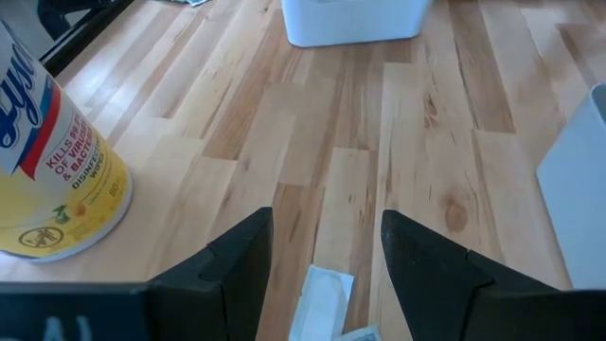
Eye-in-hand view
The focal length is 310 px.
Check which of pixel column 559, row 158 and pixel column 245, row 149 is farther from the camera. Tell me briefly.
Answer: The more distant is pixel column 245, row 149.
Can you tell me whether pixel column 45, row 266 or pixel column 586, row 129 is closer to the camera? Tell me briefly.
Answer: It's pixel column 586, row 129.
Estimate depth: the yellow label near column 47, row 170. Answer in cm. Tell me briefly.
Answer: Estimated at 19.1 centimeters.
